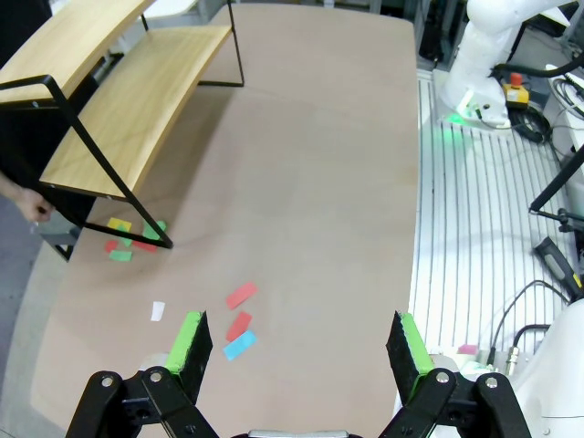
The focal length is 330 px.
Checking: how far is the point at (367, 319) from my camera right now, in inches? The depth is 18.5 inches.
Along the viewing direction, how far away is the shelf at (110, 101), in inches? Close to 18.7 inches.
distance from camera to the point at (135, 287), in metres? It's 0.498 metres away.
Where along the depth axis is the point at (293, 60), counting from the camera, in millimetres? Maybe 744 millimetres.
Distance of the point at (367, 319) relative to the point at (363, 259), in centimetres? My estimate is 9.6 centimetres.
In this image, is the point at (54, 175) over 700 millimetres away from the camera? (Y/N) N
